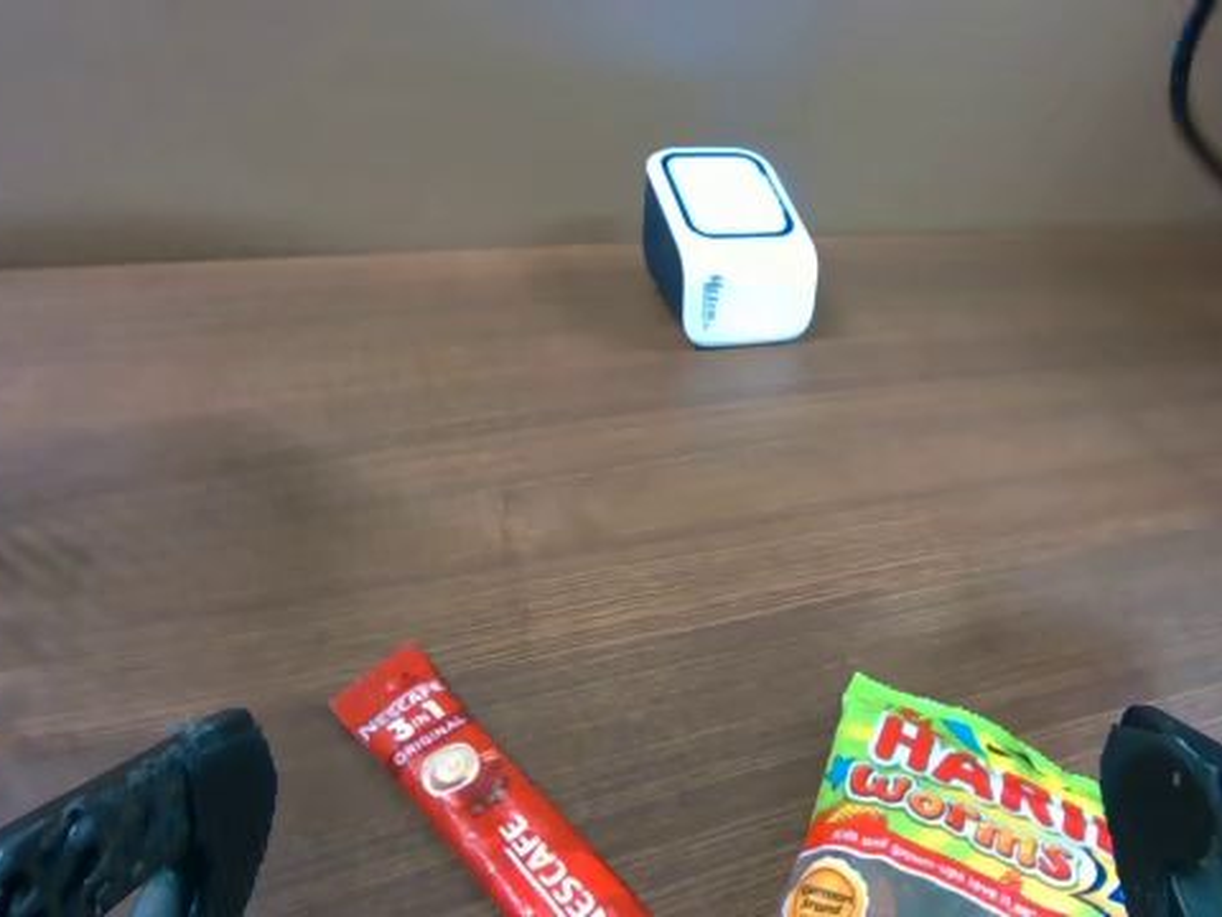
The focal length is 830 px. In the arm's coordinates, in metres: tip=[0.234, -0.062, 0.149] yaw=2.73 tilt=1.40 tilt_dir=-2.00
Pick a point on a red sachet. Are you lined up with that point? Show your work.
Red sachet: pixel (518, 841)
Where the gripper would land, going straight down: below the image
Gap right in the image ≈ -0.036 m
Gap up in the image ≈ 0.073 m
Image right, in the arm's axes = (cos(yaw), sin(yaw)) = (cos(2.73), sin(2.73)) = (-0.916, 0.400)
Image up, in the arm's axes = (-sin(yaw), cos(yaw)) = (-0.400, -0.916)
Move = gap right · image right + gap up · image up = -0.036 · (-0.916, 0.400) + 0.073 · (-0.400, -0.916) = (0.004, -0.081) m
Goal = tip + move = (0.234, -0.062) + (0.004, -0.081) = (0.238, -0.143) m
Length of the move = √(0.004² + (-0.081)²) = 0.081 m
Lined up (within 0.02 m)? 0.081 ≥ 0.02, so no
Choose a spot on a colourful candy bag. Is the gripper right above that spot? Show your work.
Colourful candy bag: pixel (958, 831)
Where the gripper would land, going straight down: below the image
Gap right in the image ≈ 0.091 m
Gap up in the image ≈ 0.074 m
Image right, in the arm's axes = (cos(yaw), sin(yaw)) = (cos(2.73), sin(2.73)) = (-0.916, 0.400)
Image up, in the arm's axes = (-sin(yaw), cos(yaw)) = (-0.400, -0.916)
Move = gap right · image right + gap up · image up = 0.091 · (-0.916, 0.400) + 0.074 · (-0.400, -0.916) = (-0.113, -0.031) m
Goal = tip + move = (0.234, -0.062) + (-0.113, -0.031) = (0.121, -0.093) m
Length of the move = √((-0.113)² + (-0.031)²) = 0.117 m
Lined up (within 0.02 m)? 0.117 ≥ 0.02, so no
